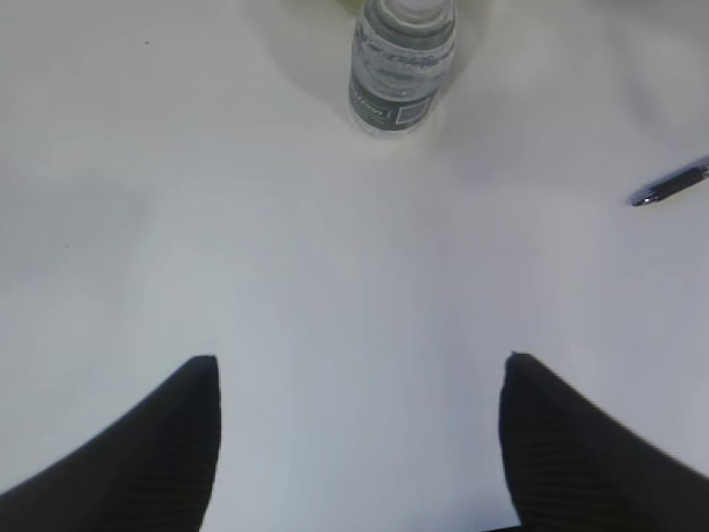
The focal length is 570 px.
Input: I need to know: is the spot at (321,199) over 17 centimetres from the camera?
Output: yes
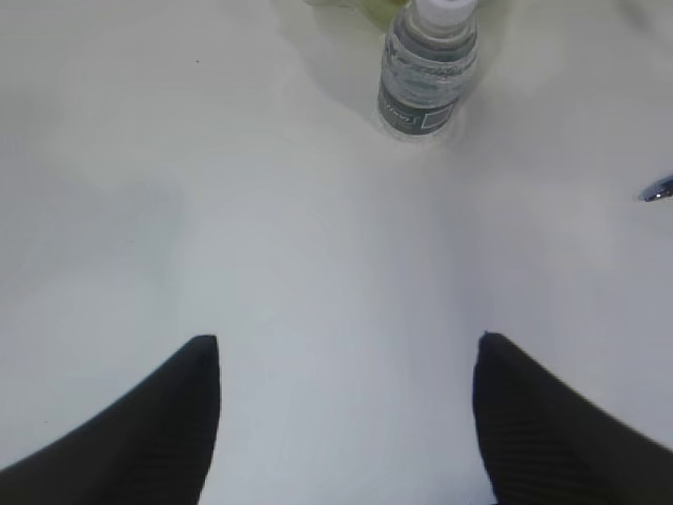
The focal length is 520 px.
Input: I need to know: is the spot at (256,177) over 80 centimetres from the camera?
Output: no
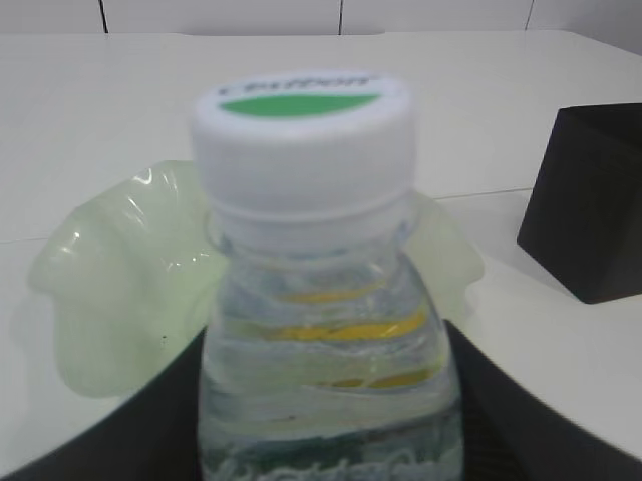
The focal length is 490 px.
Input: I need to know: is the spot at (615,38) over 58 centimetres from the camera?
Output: yes
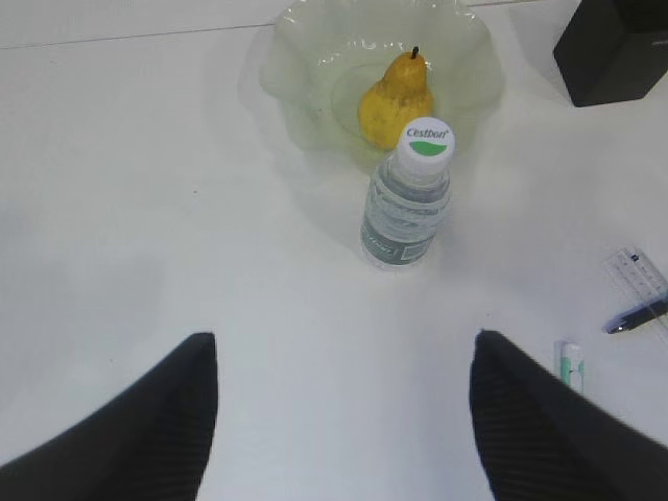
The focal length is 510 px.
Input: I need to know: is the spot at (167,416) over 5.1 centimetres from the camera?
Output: yes
